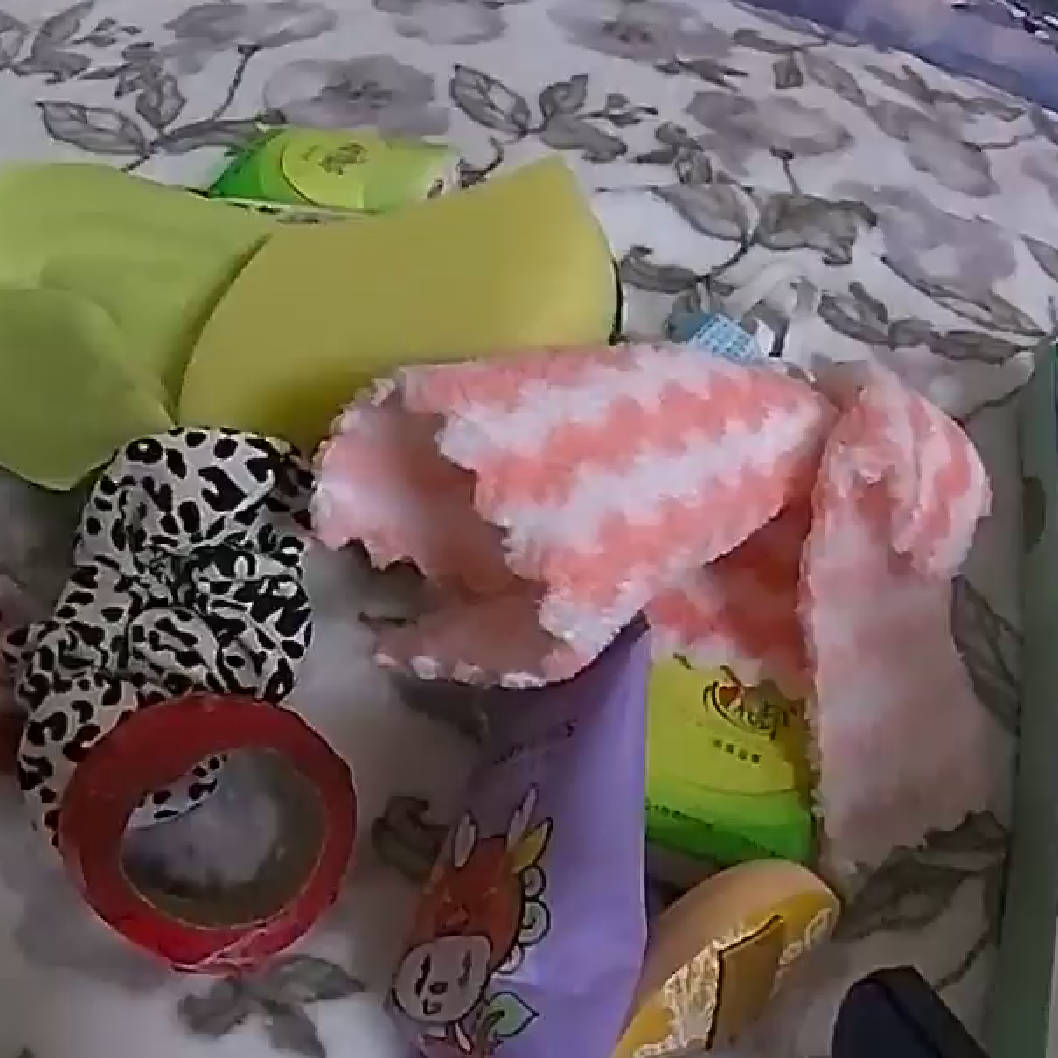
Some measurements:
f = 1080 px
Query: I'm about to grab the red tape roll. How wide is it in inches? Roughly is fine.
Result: I'd estimate 2 inches.
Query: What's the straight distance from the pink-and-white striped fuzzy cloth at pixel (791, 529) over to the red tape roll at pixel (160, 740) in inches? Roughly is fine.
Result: Estimated: 5 inches.
